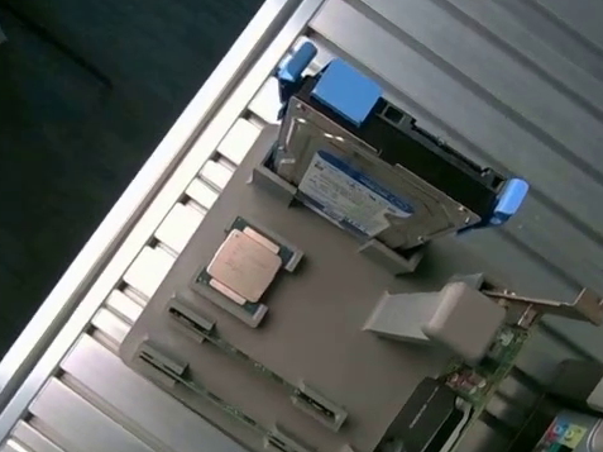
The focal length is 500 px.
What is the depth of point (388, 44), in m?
0.382
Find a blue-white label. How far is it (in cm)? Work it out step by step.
Pixel: (347, 194)
Opposite edges: (307, 170), (390, 224)
Apparent size = √((390 − 307)² + (224 − 170)²) = 99 px
Actual size ≈ 5.7 cm
Distance = focal length × actual size / apparent size = 500 × 5.7 / 99 = 28.8 cm
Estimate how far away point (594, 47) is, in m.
0.384
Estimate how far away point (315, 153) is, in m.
0.260
